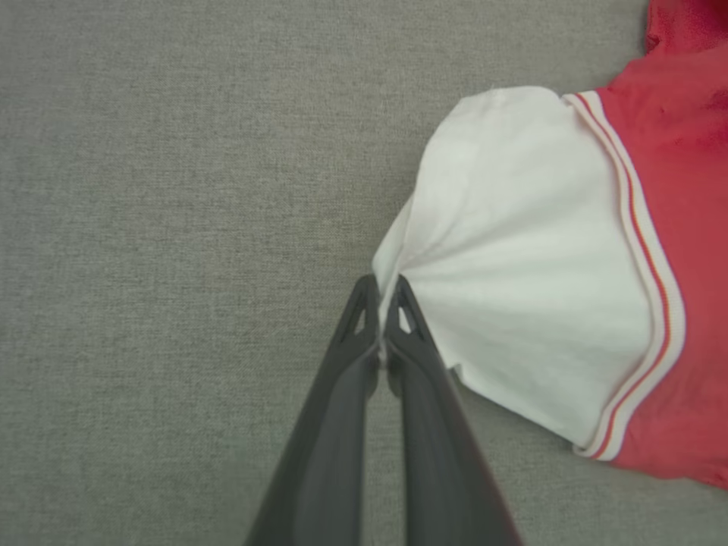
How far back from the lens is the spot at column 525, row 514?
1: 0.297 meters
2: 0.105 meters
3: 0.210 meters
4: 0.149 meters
4
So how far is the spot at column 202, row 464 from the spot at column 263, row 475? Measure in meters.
0.023 meters
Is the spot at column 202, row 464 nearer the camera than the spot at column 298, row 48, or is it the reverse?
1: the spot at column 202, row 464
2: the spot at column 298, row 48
1
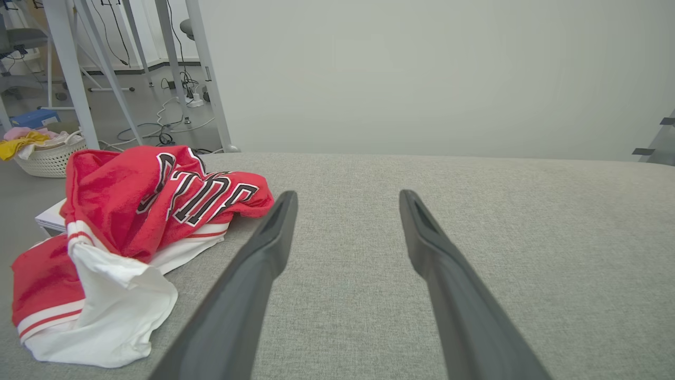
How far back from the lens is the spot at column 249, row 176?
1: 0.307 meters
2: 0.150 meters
1
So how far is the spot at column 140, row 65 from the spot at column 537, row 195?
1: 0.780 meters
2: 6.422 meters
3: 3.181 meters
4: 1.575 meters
3
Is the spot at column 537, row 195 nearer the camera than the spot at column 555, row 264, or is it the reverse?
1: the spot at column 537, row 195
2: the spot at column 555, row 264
2
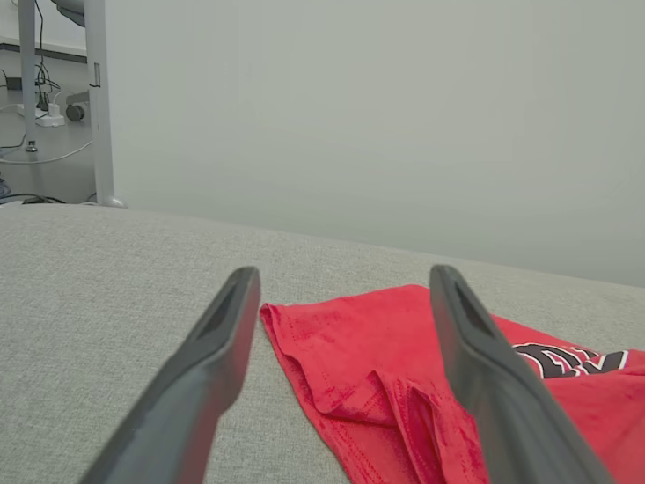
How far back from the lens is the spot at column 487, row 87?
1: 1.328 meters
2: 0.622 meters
2
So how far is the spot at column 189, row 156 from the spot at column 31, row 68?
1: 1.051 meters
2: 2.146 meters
1
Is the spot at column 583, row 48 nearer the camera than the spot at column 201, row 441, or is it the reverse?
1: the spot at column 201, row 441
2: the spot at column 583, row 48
1
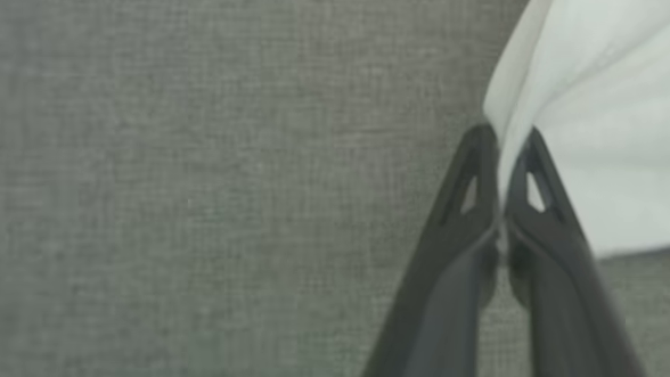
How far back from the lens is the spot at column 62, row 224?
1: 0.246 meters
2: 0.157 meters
2
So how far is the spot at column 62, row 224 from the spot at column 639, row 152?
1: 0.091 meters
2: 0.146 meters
2
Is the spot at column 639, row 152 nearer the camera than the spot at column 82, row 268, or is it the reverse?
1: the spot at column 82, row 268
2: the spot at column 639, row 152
2
